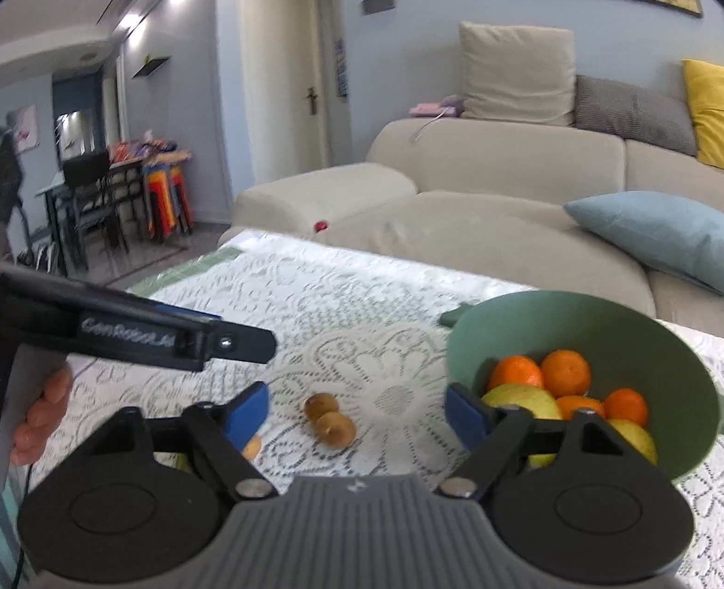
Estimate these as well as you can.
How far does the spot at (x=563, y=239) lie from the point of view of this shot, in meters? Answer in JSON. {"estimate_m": 0.600}
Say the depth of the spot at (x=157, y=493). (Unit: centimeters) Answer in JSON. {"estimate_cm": 4.8}
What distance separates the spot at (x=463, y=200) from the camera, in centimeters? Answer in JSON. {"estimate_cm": 91.4}
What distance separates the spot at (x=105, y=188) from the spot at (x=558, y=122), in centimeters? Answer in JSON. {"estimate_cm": 319.7}
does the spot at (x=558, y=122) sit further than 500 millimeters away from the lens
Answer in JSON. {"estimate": true}
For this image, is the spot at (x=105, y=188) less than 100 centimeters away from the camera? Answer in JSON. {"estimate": false}
